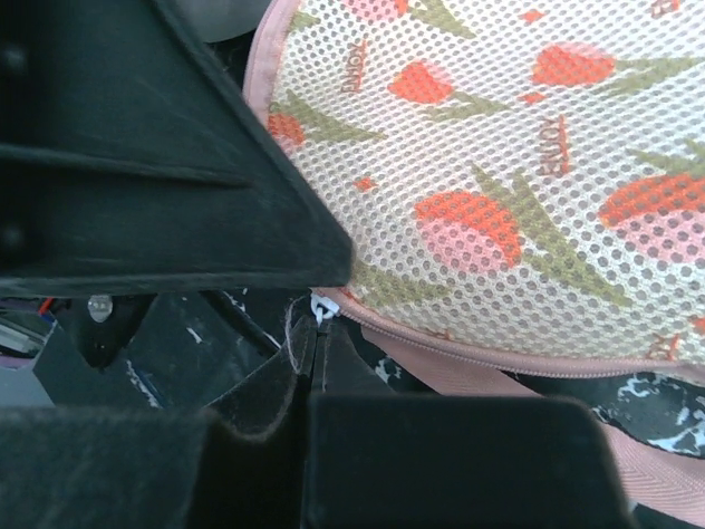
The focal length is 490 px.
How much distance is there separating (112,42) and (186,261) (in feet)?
0.147

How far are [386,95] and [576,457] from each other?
0.144 metres

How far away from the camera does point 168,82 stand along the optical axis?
0.317 ft

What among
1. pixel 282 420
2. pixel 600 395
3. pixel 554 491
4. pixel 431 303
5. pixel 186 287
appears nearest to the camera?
pixel 554 491

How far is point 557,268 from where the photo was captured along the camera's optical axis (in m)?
0.116

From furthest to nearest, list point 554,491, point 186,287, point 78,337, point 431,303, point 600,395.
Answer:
1. point 78,337
2. point 600,395
3. point 431,303
4. point 186,287
5. point 554,491

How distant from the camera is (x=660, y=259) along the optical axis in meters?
0.111

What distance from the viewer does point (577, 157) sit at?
0.126m

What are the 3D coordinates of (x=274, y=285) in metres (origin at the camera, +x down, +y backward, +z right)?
(0.005, -0.115, -0.018)

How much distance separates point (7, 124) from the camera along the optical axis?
3.28 inches

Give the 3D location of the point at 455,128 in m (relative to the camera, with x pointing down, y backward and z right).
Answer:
(-0.040, -0.144, 0.030)

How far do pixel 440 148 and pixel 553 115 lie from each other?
0.032 metres

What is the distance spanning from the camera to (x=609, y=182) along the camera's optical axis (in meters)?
0.120

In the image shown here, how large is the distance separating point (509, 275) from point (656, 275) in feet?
0.105

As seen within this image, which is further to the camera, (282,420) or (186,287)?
(186,287)

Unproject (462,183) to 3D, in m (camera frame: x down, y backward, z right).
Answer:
(-0.022, -0.132, 0.030)

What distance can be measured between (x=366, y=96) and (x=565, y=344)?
9.8cm

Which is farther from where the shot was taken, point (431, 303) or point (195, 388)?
point (195, 388)

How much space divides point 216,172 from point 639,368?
109 millimetres

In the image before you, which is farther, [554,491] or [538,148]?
[538,148]

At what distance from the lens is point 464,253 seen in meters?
0.124

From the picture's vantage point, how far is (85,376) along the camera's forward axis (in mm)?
290

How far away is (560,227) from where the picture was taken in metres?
0.119
